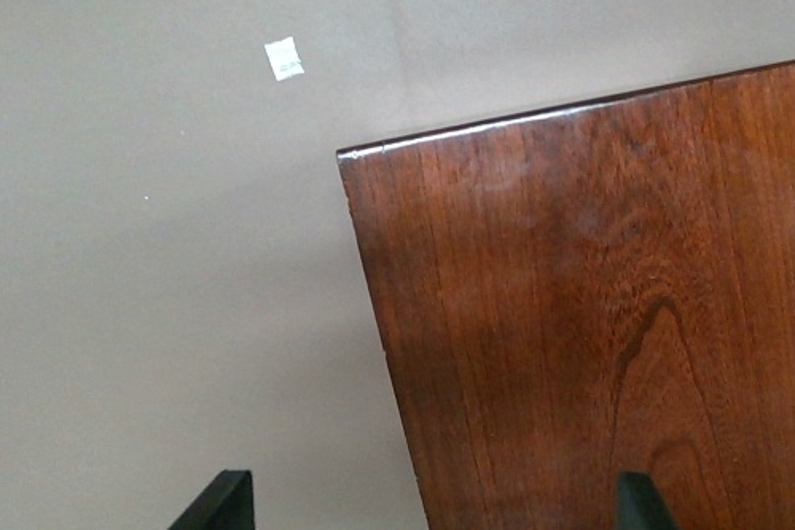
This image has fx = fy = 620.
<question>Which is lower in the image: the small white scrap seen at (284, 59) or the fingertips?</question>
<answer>The fingertips</answer>
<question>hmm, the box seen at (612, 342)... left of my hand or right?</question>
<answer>right</answer>
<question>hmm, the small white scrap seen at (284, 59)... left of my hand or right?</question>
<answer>left</answer>
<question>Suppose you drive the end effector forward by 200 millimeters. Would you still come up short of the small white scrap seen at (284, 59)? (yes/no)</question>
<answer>Yes</answer>
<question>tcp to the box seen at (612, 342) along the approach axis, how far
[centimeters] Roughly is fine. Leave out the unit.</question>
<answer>18</answer>
